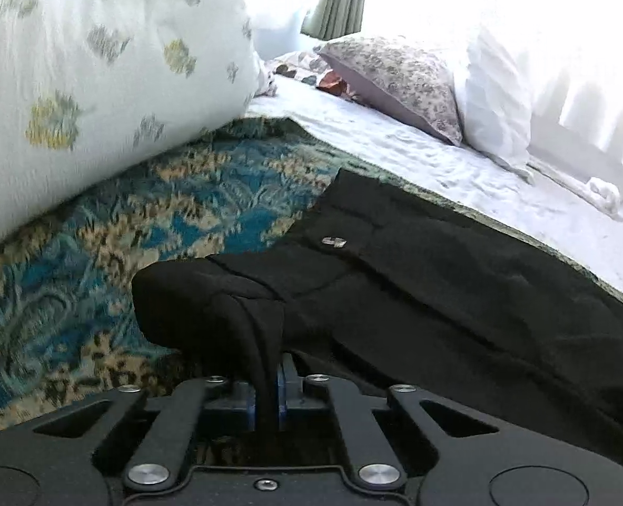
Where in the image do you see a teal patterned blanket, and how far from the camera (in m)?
(100, 249), 0.234 m

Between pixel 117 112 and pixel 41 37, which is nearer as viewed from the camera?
pixel 41 37

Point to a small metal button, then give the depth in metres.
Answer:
(334, 241), 0.285 metres

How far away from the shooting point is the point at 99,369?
0.16 m

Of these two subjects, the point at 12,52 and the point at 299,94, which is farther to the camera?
the point at 299,94

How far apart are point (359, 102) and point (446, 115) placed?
23.9cm

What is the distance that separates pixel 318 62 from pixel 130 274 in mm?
1075

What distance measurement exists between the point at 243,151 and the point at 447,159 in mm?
403

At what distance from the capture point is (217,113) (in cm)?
42.4

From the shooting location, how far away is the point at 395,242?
0.30 m

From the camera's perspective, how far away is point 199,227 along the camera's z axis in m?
0.29

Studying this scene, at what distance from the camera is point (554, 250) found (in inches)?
17.34

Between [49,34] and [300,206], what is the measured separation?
25.3cm

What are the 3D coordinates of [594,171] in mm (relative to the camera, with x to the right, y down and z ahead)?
(1087, -313, 1194)

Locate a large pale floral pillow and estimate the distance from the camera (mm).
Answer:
[58,86], 215 mm

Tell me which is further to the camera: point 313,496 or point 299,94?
point 299,94

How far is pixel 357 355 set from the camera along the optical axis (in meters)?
0.20

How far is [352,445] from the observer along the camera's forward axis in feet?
0.23

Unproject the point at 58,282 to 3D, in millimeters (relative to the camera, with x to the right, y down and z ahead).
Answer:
(-143, 16, 192)

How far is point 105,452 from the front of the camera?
0.201 ft
